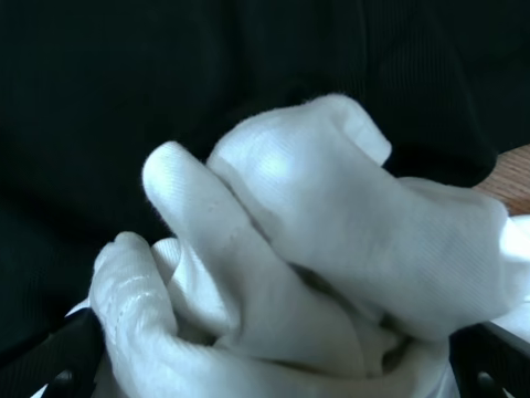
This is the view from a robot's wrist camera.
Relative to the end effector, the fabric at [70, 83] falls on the left.
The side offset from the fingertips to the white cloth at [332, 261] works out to 1.3cm to the right.
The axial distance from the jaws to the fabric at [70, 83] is 3.5cm.
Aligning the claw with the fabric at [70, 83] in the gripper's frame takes 5.9cm to the left and 5.7cm up.
